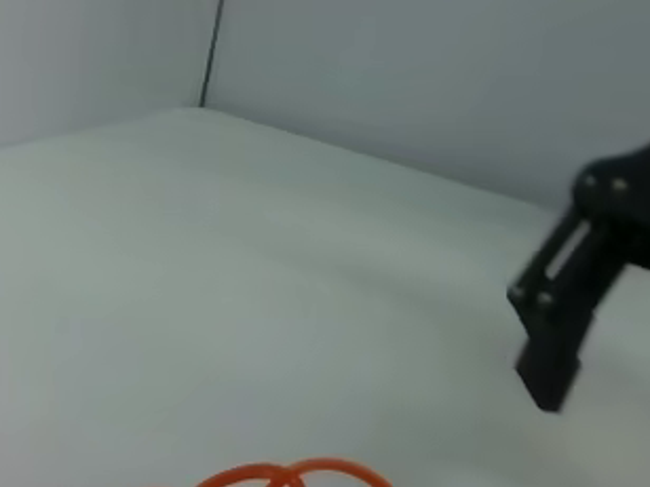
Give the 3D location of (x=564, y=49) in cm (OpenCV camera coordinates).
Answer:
(14.6, -11.9, 81.4)

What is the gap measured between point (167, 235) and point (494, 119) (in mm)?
286

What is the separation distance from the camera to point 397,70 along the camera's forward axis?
856 mm

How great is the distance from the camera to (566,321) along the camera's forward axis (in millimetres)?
390

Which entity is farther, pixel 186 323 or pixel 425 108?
pixel 425 108

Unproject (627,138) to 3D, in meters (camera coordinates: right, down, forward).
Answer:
(0.185, -0.064, 0.815)

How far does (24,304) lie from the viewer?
521 mm

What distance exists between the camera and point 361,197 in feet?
2.539

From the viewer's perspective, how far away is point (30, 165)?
703 mm

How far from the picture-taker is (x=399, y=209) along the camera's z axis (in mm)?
765

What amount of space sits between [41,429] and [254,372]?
10.5 cm

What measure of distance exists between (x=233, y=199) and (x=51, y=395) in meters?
0.284

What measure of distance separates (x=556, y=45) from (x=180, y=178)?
0.828ft

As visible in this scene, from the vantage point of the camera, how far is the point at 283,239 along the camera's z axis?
2.199 feet

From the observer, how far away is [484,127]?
0.844 meters

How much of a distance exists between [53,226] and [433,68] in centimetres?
32.3

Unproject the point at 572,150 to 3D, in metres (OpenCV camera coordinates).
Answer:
(0.155, -0.058, 0.828)

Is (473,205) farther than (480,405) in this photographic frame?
Yes

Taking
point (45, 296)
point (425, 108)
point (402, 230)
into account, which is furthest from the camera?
point (425, 108)

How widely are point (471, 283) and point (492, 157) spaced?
0.676 feet

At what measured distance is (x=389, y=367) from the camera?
534 mm

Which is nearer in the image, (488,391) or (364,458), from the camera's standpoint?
(364,458)

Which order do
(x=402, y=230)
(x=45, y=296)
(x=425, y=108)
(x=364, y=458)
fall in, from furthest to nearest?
(x=425, y=108)
(x=402, y=230)
(x=45, y=296)
(x=364, y=458)
